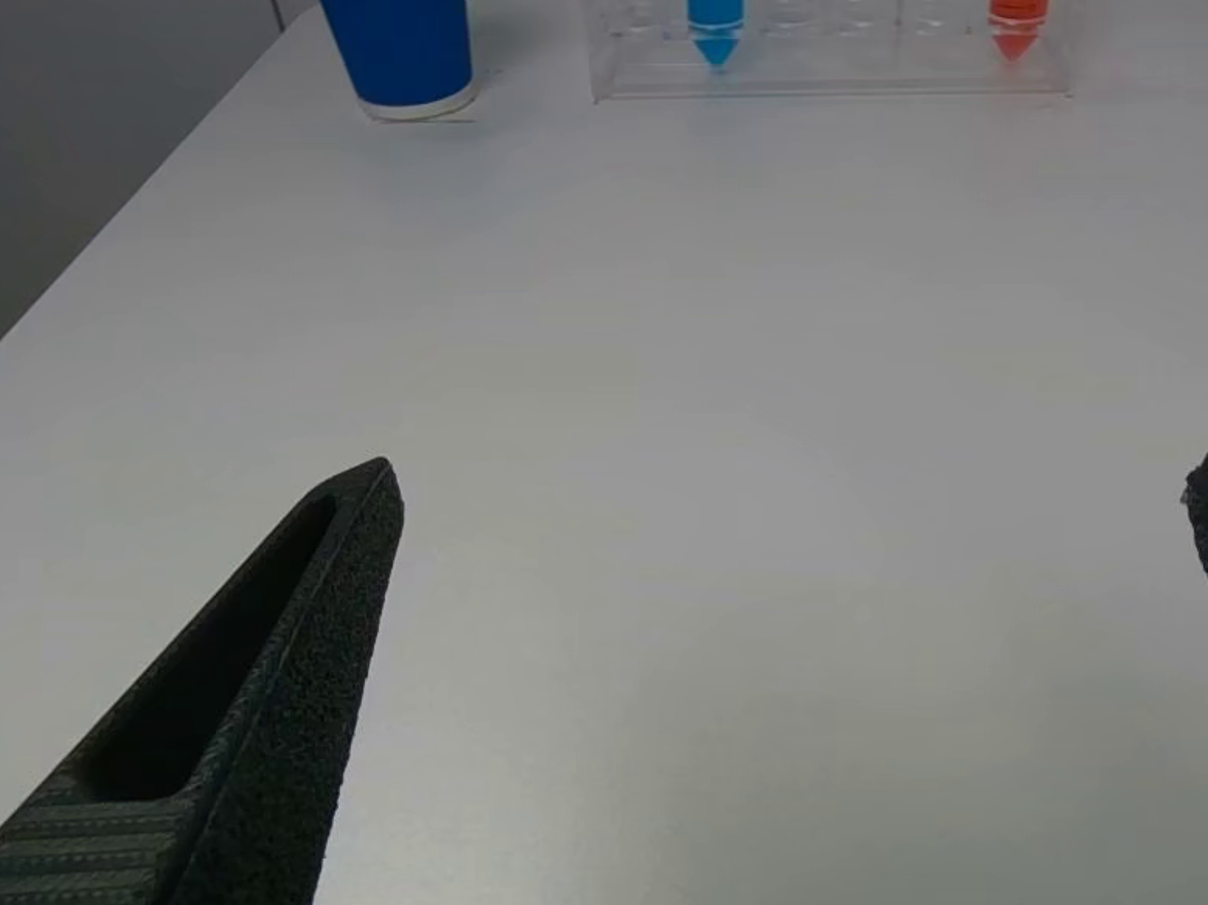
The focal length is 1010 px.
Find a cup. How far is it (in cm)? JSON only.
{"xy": [396, 34], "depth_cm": 45.9}
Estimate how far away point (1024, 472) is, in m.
0.313
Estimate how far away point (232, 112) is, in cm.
51.3
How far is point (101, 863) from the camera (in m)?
0.069
